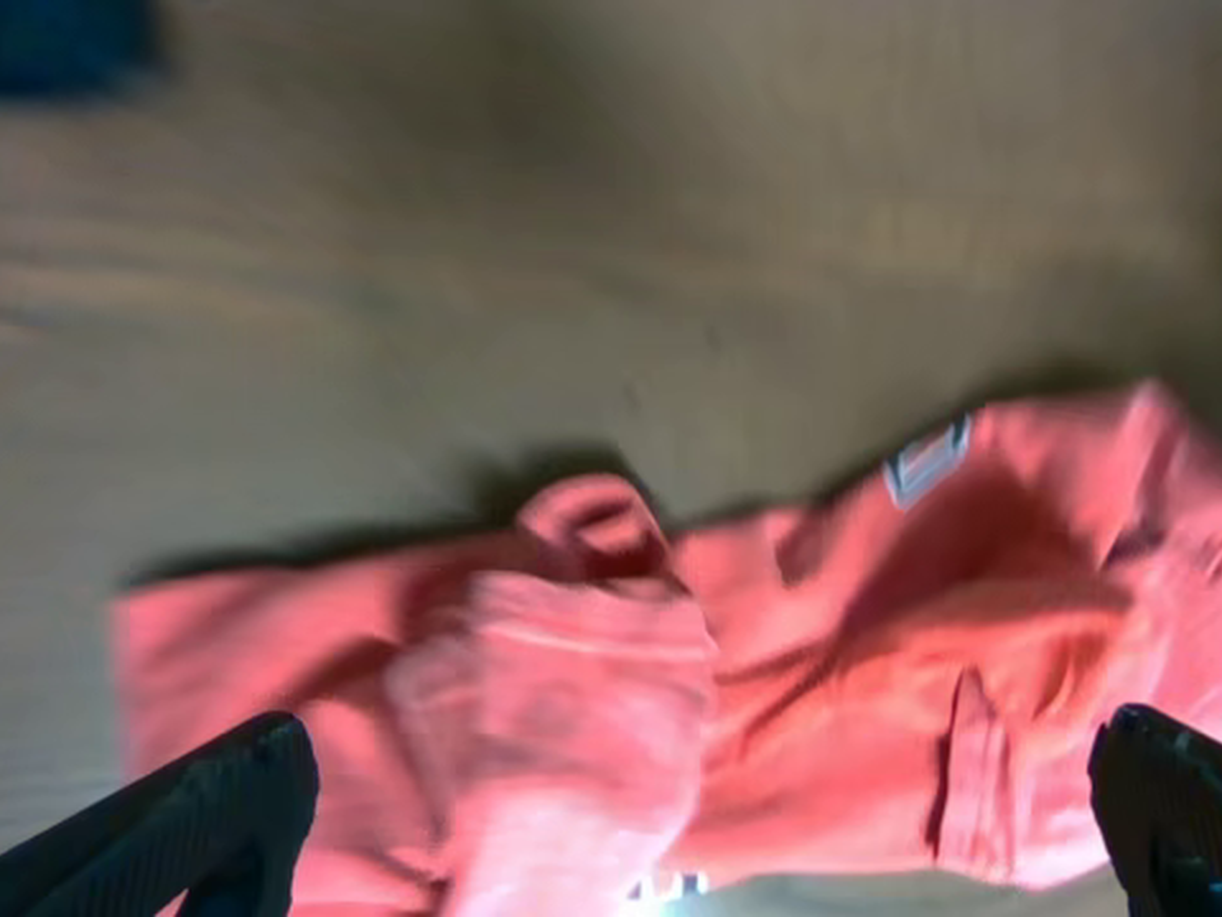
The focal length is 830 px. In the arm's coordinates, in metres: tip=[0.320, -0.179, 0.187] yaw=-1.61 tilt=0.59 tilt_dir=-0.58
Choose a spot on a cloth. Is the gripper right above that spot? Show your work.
Cloth: pixel (833, 676)
Spot straight below the gripper: (531, 598)
Gap right in the picture ≈ 0.102 m
Gap up in the picture ≈ -0.031 m
Picture right, in the arm's axes = (cos(yaw), sin(yaw)) = (cos(-1.61), sin(-1.61)) = (-0.039, -0.999)
Picture up, in the arm's axes = (-sin(yaw), cos(yaw)) = (0.999, -0.039)
Move = gap right × picture right + gap up × picture up = 0.102 × (-0.039, -0.999) + (-0.031) × (0.999, -0.039) = (-0.035, -0.101) m
Goal = tip + move = (0.320, -0.179) + (-0.035, -0.101) = (0.285, -0.280) m
Distance to move = √((-0.035)² + (-0.101)²) = 0.107 m
Lined up (within 0.02 m)? 0.107 ≥ 0.02, so no
